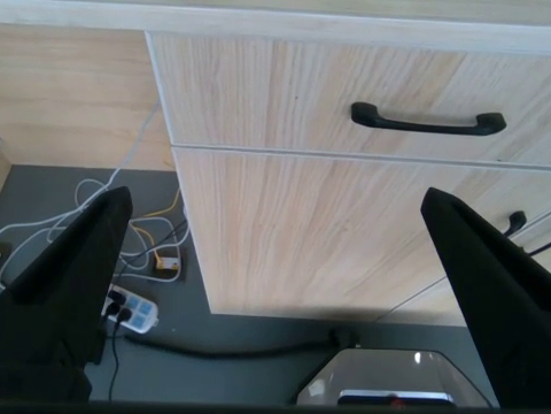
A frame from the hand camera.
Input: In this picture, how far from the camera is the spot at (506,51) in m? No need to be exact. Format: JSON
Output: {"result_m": 0.28}
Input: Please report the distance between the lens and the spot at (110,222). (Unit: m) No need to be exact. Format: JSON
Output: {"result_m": 0.11}
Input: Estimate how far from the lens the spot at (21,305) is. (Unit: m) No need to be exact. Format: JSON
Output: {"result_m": 0.08}
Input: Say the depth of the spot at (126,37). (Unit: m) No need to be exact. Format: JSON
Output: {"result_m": 0.77}
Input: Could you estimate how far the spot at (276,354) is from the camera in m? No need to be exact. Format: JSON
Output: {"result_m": 0.99}
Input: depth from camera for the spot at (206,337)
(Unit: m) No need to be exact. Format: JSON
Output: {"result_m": 0.99}
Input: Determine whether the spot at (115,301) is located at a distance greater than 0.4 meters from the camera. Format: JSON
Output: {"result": true}
